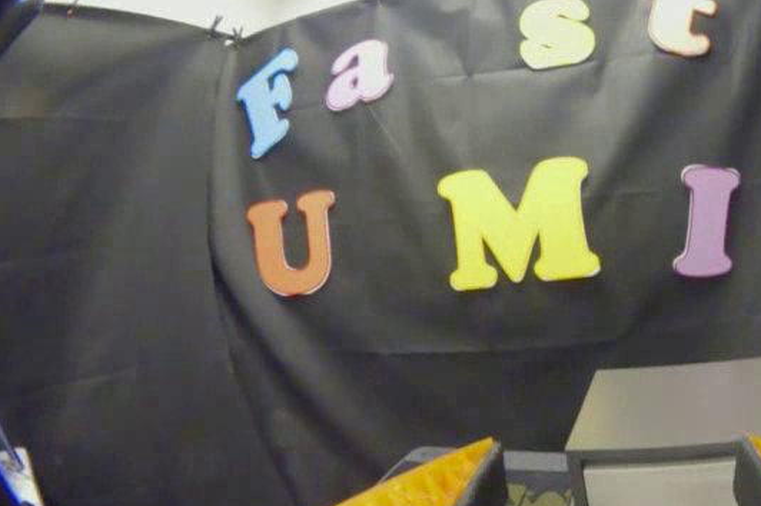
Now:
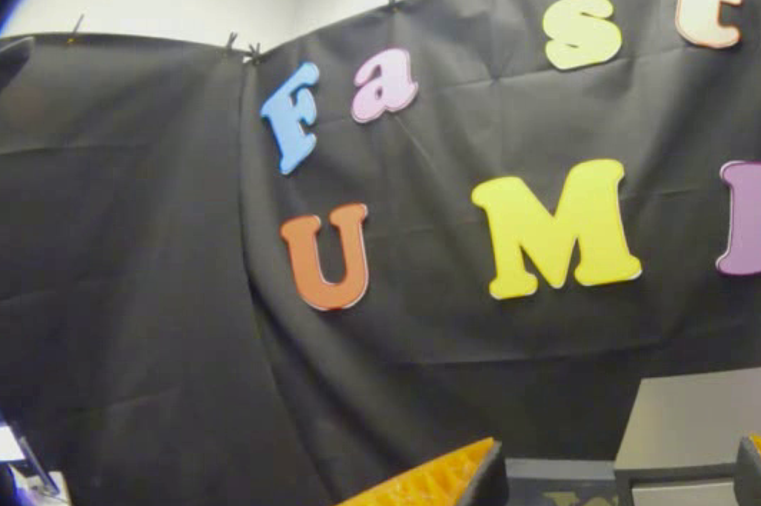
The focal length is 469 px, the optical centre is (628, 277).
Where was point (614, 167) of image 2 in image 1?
[578, 166]
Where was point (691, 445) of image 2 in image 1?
[645, 435]
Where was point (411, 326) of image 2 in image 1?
[370, 315]
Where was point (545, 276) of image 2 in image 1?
[505, 270]
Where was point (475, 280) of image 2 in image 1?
[436, 271]
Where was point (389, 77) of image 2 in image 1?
[366, 68]
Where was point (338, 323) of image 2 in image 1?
[297, 309]
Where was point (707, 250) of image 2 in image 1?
[665, 251]
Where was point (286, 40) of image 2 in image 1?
[269, 26]
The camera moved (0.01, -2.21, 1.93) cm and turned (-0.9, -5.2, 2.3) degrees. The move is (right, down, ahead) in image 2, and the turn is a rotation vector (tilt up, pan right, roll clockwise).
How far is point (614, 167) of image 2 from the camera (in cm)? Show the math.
Match in image 1: (578, 166)
Lens distortion: too large to triangulate
Depth by eye: about 93.8 cm
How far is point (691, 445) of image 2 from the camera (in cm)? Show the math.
Match in image 1: (645, 435)
Lens distortion: too large to triangulate
Depth by eye: about 42.8 cm
